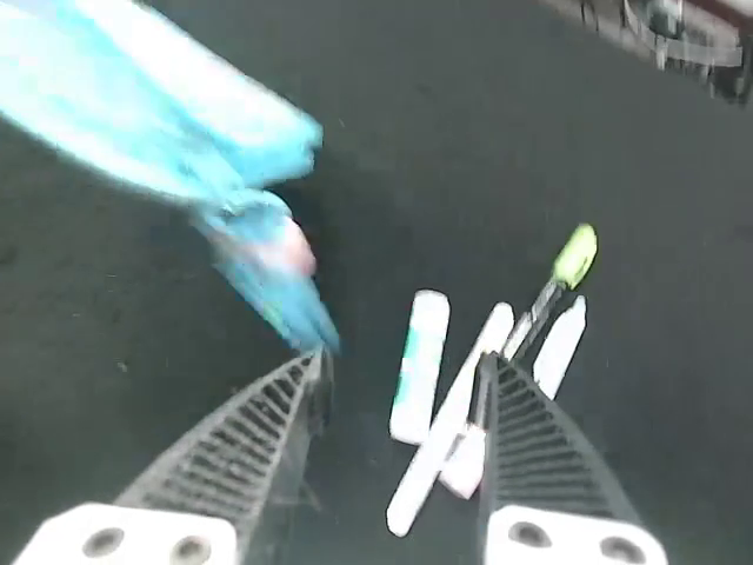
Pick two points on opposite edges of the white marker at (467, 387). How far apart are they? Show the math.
Actual size ≈ 14.2 cm
Opposite edges: (391, 531), (510, 308)
Apparent size = √((510 - 391)² + (531 - 308)²) = 253 px
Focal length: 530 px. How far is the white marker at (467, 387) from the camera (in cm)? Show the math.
Depth = focal length · actual size / apparent size = 530 · 14.2 / 253 = 29.7 cm
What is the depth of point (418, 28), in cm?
38.0
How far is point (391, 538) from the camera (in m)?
0.276
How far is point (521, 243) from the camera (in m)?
0.339
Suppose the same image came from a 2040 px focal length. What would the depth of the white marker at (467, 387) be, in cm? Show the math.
Depth = focal length · actual size / apparent size = 2040 · 14.2 / 253 = 114.5 cm
